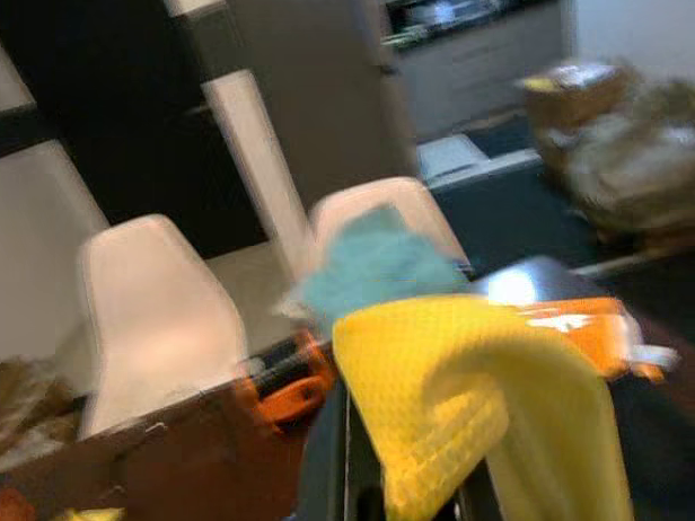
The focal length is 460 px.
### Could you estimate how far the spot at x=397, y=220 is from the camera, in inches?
That's 37.5 in.

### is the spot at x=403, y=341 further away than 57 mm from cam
Yes.

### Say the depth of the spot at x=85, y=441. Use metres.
The spot at x=85, y=441 sits about 0.605 m away.

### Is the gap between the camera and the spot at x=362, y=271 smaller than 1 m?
Yes.

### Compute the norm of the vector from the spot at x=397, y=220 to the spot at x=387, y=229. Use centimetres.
That's roughly 3.2 cm.

